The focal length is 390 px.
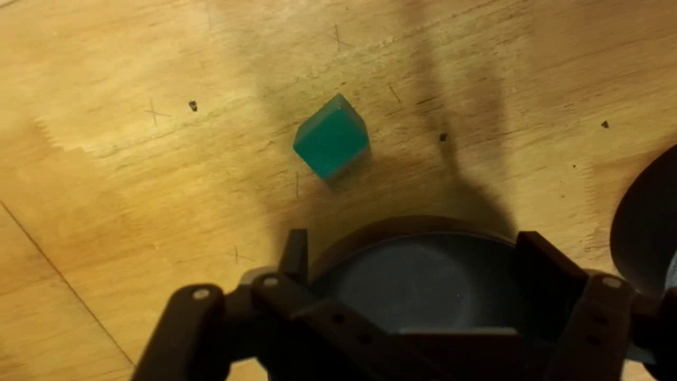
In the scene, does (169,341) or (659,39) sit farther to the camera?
(659,39)

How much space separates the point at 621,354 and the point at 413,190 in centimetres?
16.4

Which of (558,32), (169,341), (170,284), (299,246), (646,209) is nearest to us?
(169,341)

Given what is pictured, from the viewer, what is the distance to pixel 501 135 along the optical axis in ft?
0.741

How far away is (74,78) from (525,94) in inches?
9.79

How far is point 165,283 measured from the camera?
267 millimetres

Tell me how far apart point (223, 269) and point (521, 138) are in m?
0.206

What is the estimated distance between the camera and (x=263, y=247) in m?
0.256

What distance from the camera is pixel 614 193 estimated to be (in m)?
0.241

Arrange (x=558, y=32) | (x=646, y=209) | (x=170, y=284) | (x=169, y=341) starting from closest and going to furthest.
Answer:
(x=169, y=341)
(x=558, y=32)
(x=646, y=209)
(x=170, y=284)

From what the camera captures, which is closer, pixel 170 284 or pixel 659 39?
pixel 659 39

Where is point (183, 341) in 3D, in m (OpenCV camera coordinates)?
(-0.035, 0.034, 0.088)

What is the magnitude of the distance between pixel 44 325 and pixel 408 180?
280 mm

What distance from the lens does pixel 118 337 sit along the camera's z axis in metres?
0.287

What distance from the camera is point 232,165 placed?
9.18 inches

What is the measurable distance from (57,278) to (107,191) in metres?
0.082

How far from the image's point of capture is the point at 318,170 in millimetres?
197

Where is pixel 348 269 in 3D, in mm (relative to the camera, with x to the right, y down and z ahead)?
(6, 49, 249)

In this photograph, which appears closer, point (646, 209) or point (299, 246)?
point (299, 246)

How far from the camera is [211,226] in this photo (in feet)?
0.819

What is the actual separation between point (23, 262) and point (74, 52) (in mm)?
150

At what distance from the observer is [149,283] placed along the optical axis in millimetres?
267

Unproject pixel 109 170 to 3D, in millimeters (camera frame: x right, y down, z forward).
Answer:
(-139, -14, 234)
